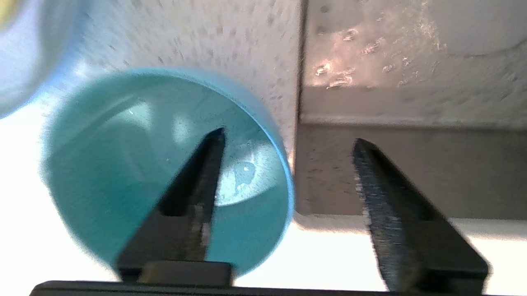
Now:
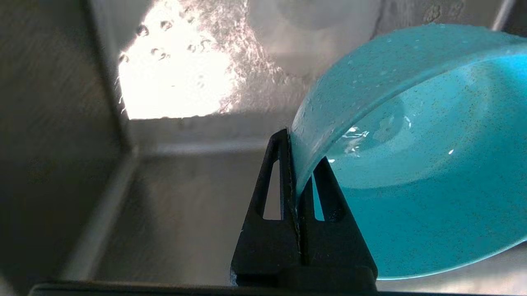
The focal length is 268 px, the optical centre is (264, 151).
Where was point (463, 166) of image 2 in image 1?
out of view
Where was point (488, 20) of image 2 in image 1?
out of view
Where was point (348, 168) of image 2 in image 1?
out of view
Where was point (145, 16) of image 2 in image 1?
out of view
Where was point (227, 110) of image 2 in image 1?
[385, 82]
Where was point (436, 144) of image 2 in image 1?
out of view
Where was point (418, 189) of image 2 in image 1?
out of view
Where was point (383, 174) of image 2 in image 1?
out of view
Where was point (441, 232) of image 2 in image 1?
out of view
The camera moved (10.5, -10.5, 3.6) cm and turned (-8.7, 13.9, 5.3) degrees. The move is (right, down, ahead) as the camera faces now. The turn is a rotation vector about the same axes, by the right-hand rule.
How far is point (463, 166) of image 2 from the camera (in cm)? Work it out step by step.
Match in image 1: out of view, so can't triangulate
Depth by eye: about 15.4 cm
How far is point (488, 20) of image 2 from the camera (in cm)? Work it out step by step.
Match in image 1: out of view, so can't triangulate
Depth by eye: about 28.2 cm
